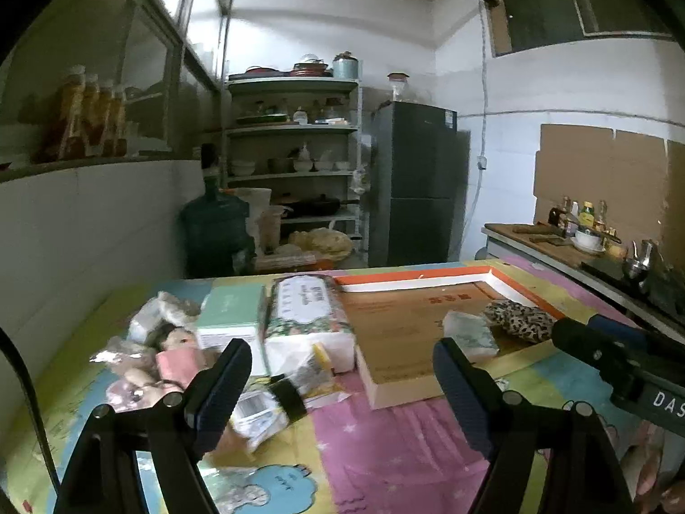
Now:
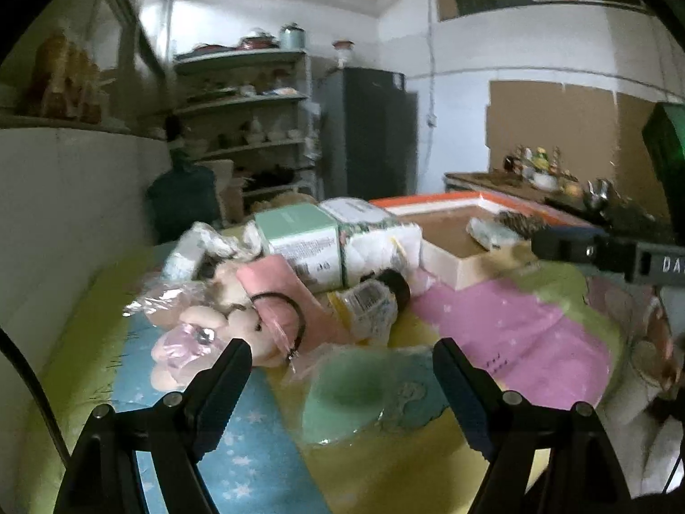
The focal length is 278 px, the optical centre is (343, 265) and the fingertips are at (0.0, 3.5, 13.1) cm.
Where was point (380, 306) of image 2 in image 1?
[261, 417]
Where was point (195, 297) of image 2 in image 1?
[136, 362]
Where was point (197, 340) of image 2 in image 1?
[129, 396]
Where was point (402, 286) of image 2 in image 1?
[295, 401]
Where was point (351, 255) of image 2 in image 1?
[271, 354]
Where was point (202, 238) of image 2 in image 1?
[159, 308]
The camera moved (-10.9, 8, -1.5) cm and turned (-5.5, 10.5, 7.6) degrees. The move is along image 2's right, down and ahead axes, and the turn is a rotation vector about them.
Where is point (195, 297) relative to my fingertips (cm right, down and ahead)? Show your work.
Match in image 1: (136, 362)
Lens distortion: too large to triangulate
Depth ≈ 18.9 cm
Right of the camera ≈ -11.3 cm
Down from the camera ≈ 2.5 cm
Offset = (right, down, depth) − fingertips = (-11.3, 2.5, 18.9) − (0.0, 3.5, 13.1) = (-11.3, -1.0, 5.8) cm
Would the fingertips close on that exact spot? no
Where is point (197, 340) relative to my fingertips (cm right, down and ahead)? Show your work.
Match in image 1: (129, 396)
Lens distortion: too large to triangulate
Depth ≈ 16.6 cm
Right of the camera ≈ -10.0 cm
Down from the camera ≈ 5.1 cm
Offset = (right, down, depth) − fingertips = (-10.0, 5.1, 16.6) − (0.0, 3.5, 13.1) = (-10.0, 1.6, 3.5) cm
Would the fingertips close on that exact spot? no
